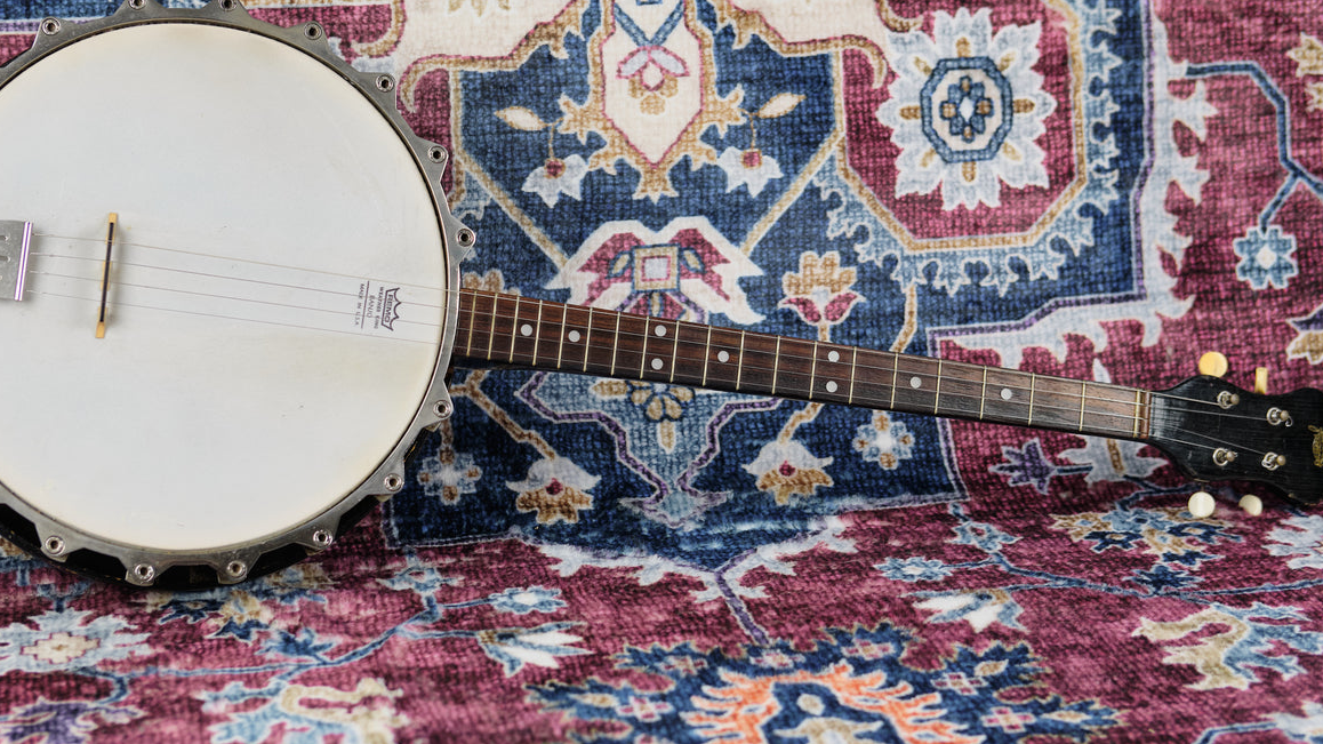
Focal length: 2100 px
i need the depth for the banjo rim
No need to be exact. Around 100 cm
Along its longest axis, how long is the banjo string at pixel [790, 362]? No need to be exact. Around 63 cm
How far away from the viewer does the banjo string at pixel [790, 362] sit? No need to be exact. Around 109 cm
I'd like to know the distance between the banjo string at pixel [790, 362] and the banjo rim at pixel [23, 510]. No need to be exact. Around 39 cm
